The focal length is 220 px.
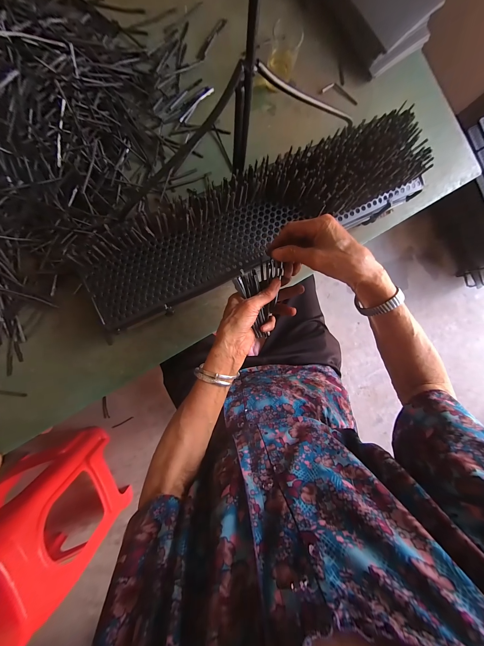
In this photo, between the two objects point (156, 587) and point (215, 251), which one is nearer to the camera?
point (156, 587)

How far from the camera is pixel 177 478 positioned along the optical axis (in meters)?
0.306

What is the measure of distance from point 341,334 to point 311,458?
971mm

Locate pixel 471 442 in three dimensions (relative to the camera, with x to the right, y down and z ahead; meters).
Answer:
(0.237, 0.124, 0.232)

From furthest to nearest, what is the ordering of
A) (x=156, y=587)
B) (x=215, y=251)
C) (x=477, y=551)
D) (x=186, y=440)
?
1. (x=215, y=251)
2. (x=186, y=440)
3. (x=156, y=587)
4. (x=477, y=551)

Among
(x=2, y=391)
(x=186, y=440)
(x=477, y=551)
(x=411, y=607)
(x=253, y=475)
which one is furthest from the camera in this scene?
(x=2, y=391)

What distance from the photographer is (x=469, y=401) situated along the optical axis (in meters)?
1.218

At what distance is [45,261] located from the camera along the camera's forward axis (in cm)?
40.4

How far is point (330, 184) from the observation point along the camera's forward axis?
0.352 metres

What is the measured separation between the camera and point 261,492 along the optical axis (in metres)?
0.246

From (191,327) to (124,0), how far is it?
63.8 centimetres

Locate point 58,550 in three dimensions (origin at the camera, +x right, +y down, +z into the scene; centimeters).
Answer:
(-75.9, 94.2, 92.9)

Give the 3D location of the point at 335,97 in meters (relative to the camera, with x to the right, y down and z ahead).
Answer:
(0.194, -0.468, 0.465)

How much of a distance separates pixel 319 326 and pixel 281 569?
1.572ft

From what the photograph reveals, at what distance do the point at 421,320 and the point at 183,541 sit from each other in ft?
4.686

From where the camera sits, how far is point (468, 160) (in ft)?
1.658

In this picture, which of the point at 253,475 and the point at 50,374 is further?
the point at 50,374

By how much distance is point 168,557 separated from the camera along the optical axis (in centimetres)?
22.1

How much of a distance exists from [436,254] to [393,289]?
128.4 cm

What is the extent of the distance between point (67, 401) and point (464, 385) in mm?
1753

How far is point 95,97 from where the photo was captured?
394mm

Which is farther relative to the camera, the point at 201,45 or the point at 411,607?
the point at 201,45

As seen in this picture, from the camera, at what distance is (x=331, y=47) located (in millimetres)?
477
